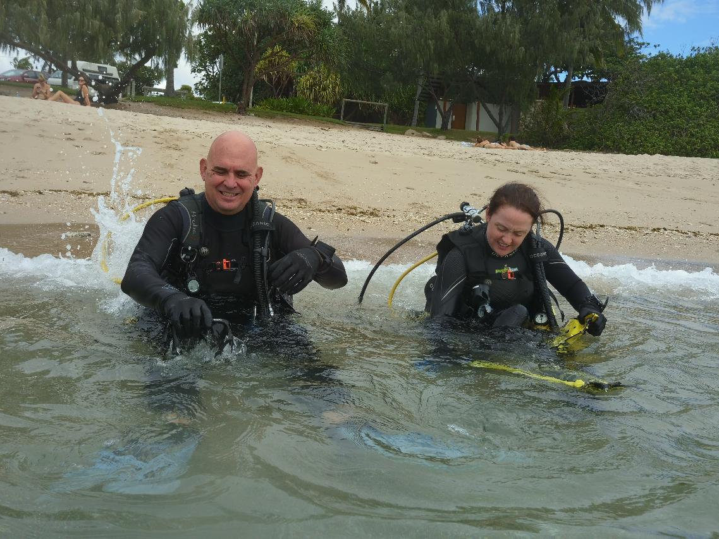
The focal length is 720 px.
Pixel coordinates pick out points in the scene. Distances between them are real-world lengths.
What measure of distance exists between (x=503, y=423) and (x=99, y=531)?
159cm

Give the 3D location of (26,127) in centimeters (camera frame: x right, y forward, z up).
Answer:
(-456, 978, 195)

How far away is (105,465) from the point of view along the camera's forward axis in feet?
7.44

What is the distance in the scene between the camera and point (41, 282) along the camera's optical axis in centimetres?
502

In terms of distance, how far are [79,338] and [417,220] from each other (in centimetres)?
538

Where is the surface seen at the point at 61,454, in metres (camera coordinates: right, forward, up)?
(-0.97, 2.33, -0.60)

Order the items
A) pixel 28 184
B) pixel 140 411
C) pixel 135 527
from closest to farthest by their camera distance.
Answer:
pixel 135 527, pixel 140 411, pixel 28 184

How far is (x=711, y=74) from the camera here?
62.5 ft

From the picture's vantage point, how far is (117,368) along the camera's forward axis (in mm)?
3212

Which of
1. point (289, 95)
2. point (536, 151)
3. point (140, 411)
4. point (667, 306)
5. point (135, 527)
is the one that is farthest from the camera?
point (289, 95)

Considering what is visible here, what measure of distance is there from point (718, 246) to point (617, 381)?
6178 mm

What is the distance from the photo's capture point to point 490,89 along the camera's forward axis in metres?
22.1

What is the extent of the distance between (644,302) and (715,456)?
3.24 metres

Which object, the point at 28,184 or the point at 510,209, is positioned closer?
the point at 510,209

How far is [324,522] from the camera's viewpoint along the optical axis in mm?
2025

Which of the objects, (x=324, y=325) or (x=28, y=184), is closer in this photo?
(x=324, y=325)

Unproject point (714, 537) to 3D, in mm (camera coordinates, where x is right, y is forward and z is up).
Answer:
(1011, 2052, -764)

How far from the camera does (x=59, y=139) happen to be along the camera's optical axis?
31.4 feet

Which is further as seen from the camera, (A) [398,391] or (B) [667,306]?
(B) [667,306]

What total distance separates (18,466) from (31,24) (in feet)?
69.9

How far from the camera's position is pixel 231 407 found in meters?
2.85

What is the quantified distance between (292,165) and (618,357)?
666 centimetres

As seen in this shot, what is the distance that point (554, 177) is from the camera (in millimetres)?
11182
